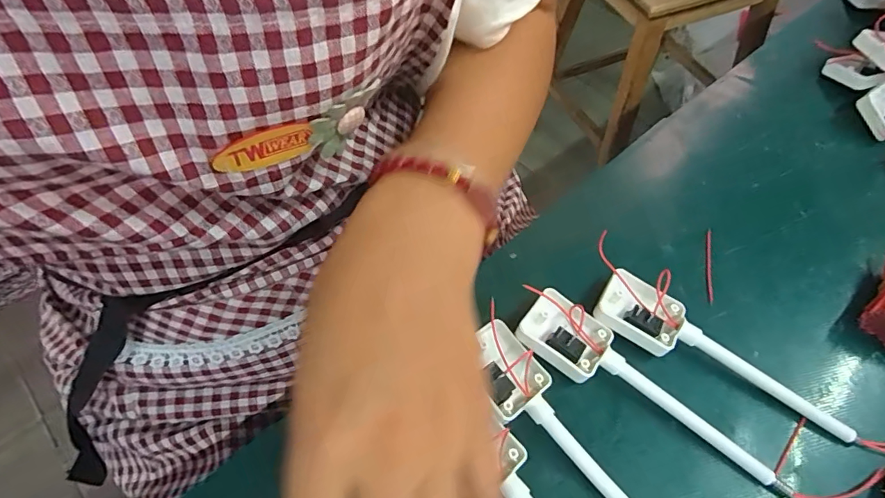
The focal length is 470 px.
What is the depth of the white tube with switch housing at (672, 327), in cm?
26.6
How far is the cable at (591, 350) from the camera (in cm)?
25.4
